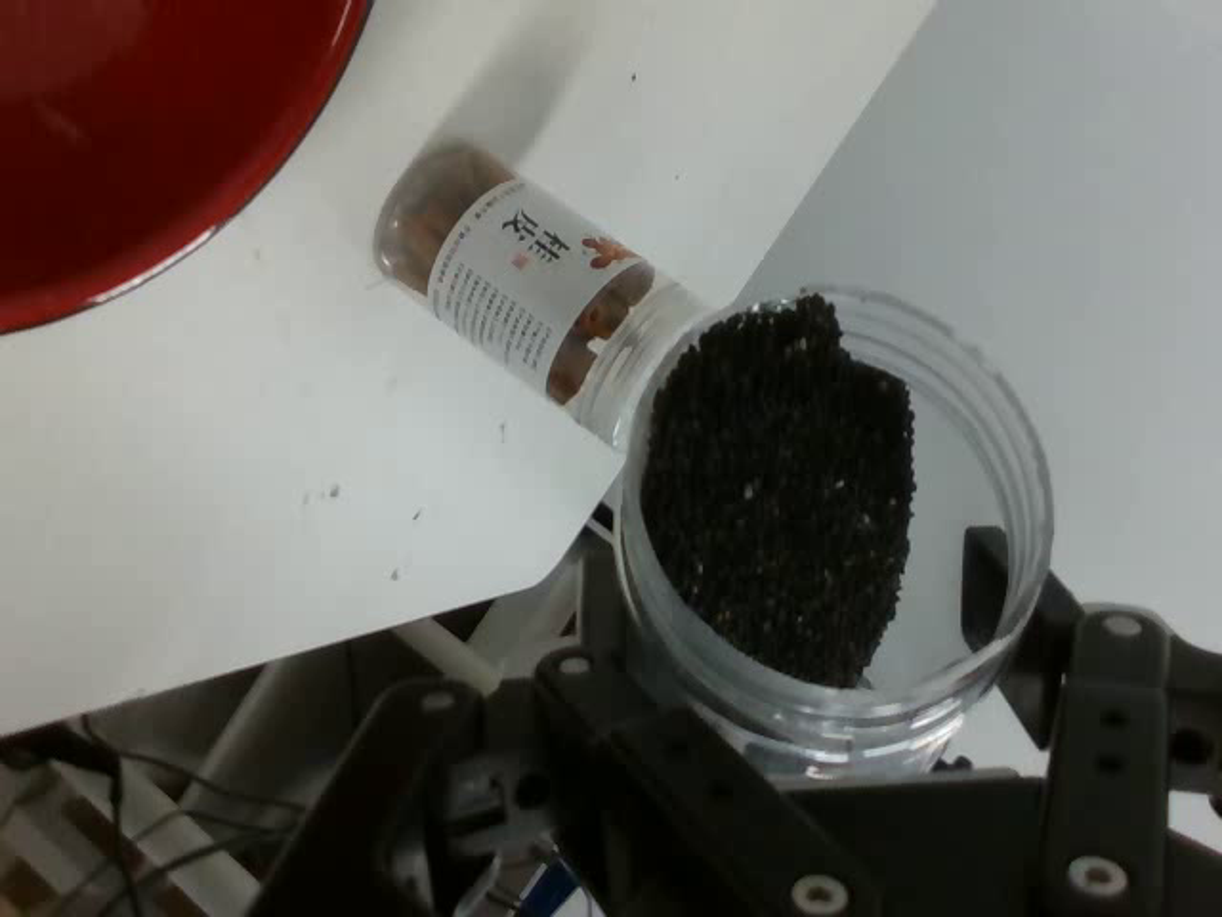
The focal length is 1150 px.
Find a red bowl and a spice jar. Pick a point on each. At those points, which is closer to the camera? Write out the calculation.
Red bowl: at (149, 113), depth ≈ 25.8 cm
Spice jar: at (558, 300), depth ≈ 39.9 cm
Comparison: 25.8 < 39.9
Closer: red bowl
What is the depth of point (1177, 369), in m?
0.92
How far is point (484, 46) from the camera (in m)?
0.41
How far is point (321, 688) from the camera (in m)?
1.51
